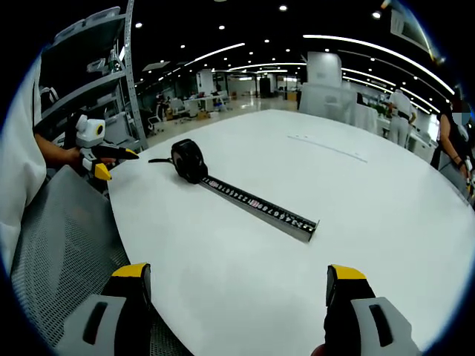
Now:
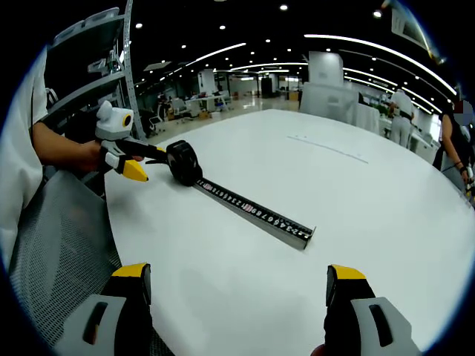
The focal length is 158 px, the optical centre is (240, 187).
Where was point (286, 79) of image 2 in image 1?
[285, 79]
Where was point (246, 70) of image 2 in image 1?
[245, 70]
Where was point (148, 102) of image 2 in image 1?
[146, 102]
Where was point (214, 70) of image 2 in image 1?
[213, 70]
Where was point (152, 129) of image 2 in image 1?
[151, 129]
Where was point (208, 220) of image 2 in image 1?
[216, 216]
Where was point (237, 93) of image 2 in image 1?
[236, 93]
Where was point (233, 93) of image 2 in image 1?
[231, 93]
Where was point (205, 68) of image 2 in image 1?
[204, 68]
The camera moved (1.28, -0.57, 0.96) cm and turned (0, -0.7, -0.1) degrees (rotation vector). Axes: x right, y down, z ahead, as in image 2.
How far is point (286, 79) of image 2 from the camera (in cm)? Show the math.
Match in image 1: (285, 79)
Lens distortion: too large to triangulate
Estimated depth: about 472.2 cm
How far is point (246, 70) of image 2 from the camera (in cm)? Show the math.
Match in image 1: (245, 70)
Lens distortion: too large to triangulate
Estimated depth: about 490.1 cm
